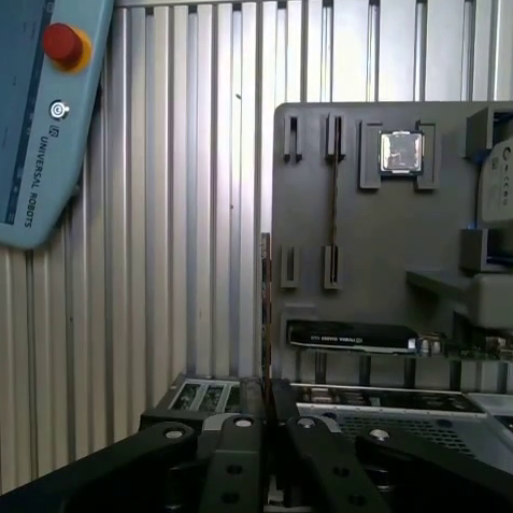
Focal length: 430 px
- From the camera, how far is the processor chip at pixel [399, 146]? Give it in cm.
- 34.7 cm
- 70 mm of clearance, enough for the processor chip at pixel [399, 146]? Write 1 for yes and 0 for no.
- 1
